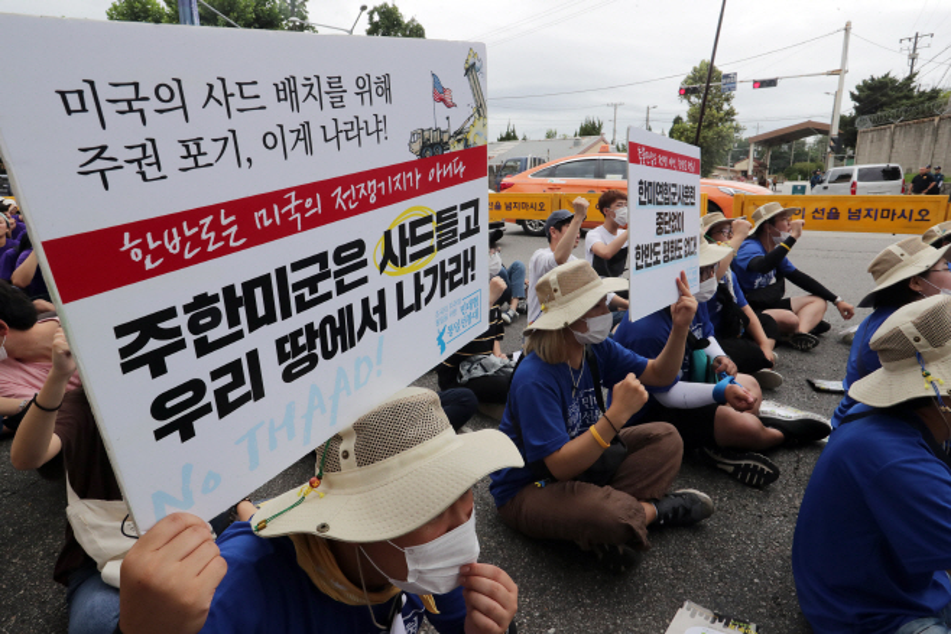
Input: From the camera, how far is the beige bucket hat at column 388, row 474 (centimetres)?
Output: The depth is 83.5 centimetres.
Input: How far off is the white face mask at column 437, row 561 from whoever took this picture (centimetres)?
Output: Its depth is about 89.9 centimetres.
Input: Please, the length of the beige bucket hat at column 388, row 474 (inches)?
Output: I'd put the beige bucket hat at column 388, row 474 at 14.1 inches.
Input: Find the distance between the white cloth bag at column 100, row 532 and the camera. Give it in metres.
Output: 1.269 metres.
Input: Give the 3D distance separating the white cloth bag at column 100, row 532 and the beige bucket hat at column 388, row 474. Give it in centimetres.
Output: Somewhere around 81.4 centimetres.
